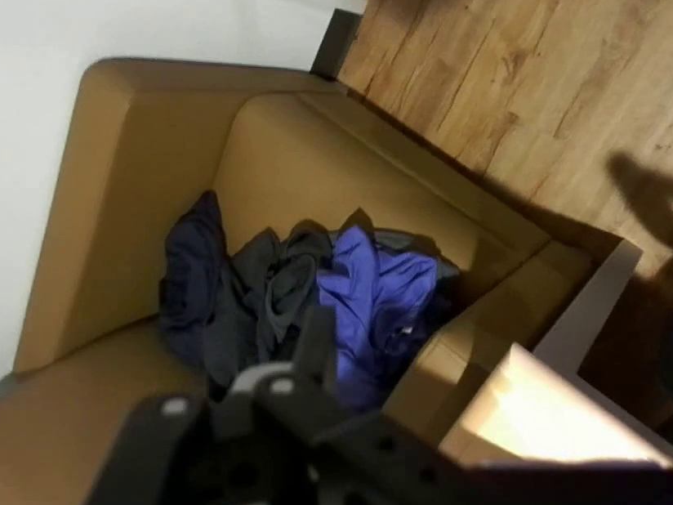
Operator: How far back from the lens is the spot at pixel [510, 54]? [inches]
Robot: About 48.2 in.
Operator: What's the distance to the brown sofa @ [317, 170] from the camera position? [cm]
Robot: About 101.3 cm.
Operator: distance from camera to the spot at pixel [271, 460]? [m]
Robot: About 0.116 m.
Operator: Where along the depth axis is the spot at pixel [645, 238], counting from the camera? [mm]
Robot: About 1153 mm.
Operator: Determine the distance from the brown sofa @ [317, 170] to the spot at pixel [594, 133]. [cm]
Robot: About 57.8 cm.
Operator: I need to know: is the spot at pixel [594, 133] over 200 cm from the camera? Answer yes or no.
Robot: No.
